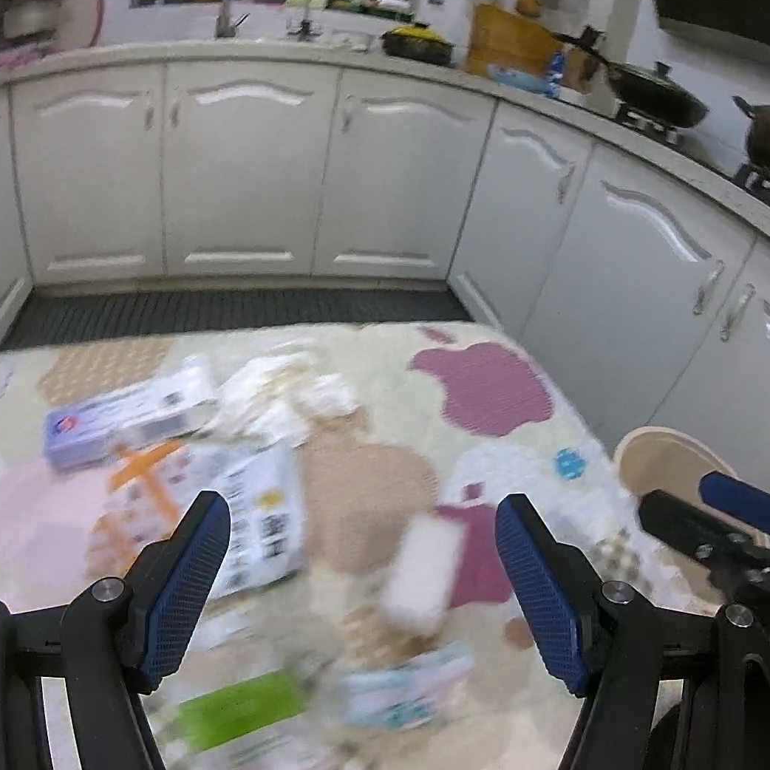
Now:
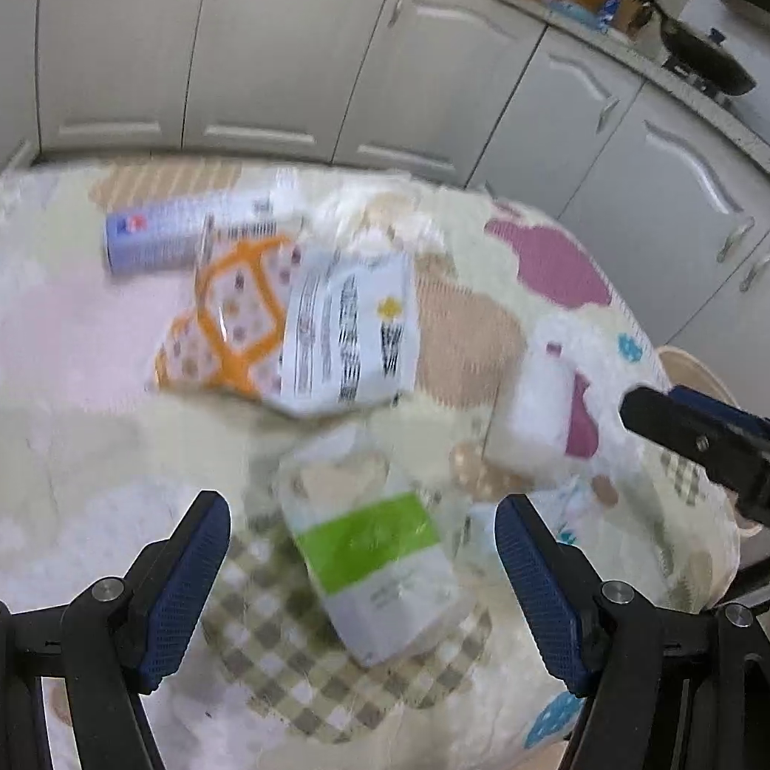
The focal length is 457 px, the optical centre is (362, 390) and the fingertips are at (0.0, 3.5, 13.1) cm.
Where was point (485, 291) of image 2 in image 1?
[401, 440]
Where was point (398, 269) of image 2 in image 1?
[274, 462]
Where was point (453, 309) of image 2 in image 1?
[358, 473]
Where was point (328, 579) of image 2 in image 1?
[197, 743]
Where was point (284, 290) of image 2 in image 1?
[178, 493]
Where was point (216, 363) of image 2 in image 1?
[125, 561]
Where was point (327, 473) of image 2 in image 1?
[204, 659]
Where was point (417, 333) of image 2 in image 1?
[303, 514]
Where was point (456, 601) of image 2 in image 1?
[324, 758]
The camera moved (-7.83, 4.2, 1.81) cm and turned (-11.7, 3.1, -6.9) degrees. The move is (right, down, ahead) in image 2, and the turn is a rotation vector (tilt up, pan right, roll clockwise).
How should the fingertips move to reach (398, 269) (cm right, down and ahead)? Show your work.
In image 1: (274, 462)
Lens distortion: small
With the camera's turn undone = (274, 462) rotated by (11.7, -3.1, 6.9) degrees = (246, 356)
Shift in x = 246 - 398 = -152 px
Pixels from centre = 246 - 362 = -116 px
Depth = (focal length × move right - pixels from centre × move ahead) / shift = (457 × (-7.83) - (-116) × 1.81) / (-152) = (-3578.31 - (-209.96)) / (-152) = -3368.35 / (-152) = 22.2 cm
Right of the camera = (x - centre x) × depth / focal length = (398 - 362) × 22.2 / 457 = 1.7 cm
Down from the camera = (y - centre y) × depth / focal length = (269 - 390) × 22.2 / 457 = -5.9 cm
From the fingertips = (right, down, depth) - fingertips = (1.7, -5.9, 22.2) - (0.0, 3.5, 13.1) = (1.7, -9.4, 9.1) cm
If I closed now, would that point be between the fingertips? no
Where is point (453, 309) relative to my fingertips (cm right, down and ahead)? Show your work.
In image 1: (358, 473)
Lens distortion: small
With the camera's turn undone = (358, 473) rotated by (11.7, -3.1, 6.9) degrees = (329, 377)
Shift in x = 329 - 453 = -124 px
Pixels from centre = 329 - 362 = -33 px
Depth = (focal length × move right - pixels from centre × move ahead) / shift = (457 × (-7.83) - (-33) × 1.81) / (-124) = (-3578.31 - (-59.73)) / (-124) = -3518.58 / (-124) = 28.4 cm
Right of the camera ≈ 5.8 cm
Down from the camera ≈ -5.1 cm
From the fingertips = (right, down, depth) - fingertips = (5.8, -5.1, 28.4) - (0.0, 3.5, 13.1) = (5.8, -8.6, 15.3) cm
If I closed now, would that point be between the fingertips? no
